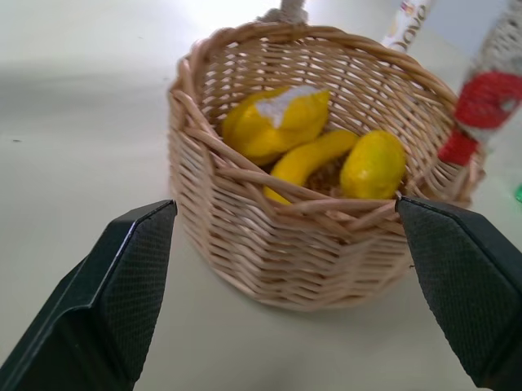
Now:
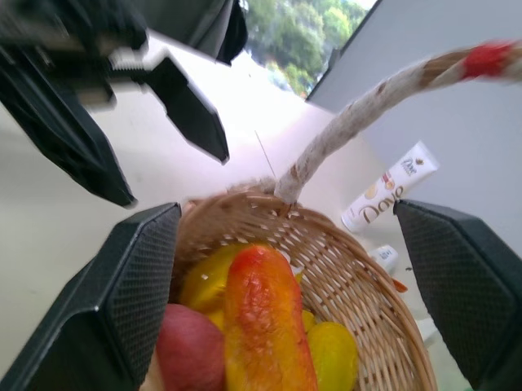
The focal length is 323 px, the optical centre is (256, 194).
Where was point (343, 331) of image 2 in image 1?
[385, 134]
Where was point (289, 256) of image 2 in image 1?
[318, 89]
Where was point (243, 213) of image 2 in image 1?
[257, 49]
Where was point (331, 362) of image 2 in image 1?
[379, 156]
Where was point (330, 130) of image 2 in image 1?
out of view
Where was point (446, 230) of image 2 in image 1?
on the gripper
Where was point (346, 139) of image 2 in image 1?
out of view
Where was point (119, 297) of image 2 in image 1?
on the gripper
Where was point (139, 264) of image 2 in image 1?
on the gripper
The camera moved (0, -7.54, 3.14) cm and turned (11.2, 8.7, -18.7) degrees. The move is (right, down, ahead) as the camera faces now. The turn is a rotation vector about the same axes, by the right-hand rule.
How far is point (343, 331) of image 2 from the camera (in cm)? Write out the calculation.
Match in image 1: (385, 134)
Lens distortion: small
Corrected for the turn = (385, 134) rotated by (-11.2, -8.7, 18.7) degrees = (333, 232)
Disparity in y = 232 − 331 = -99 px
Pixels from centre = 232 − 194 = 38 px
Depth = (focal length × move down − pixels from centre × move ahead) ÷ disparity = (323 × (-7.54) − 38 × 3.14) ÷ (-99) = (-2435.42 − 119.32) ÷ (-99) = -2554.74 ÷ (-99) = 25.8 cm
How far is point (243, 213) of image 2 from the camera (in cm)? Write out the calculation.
Match in image 1: (257, 49)
Lens distortion: small
Corrected for the turn = (257, 49) rotated by (-11.2, -8.7, 18.7) degrees = (244, 118)
Disparity in y = 118 − 213 = -95 px
Pixels from centre = 118 − 194 = -76 px
Depth = (focal length × move down − pixels from centre × move ahead) ÷ disparity = (323 × (-7.54) − (-76) × 3.14) ÷ (-95) = (-2435.42 − (-238.64)) ÷ (-95) = -2196.78 ÷ (-95) = 23.1 cm
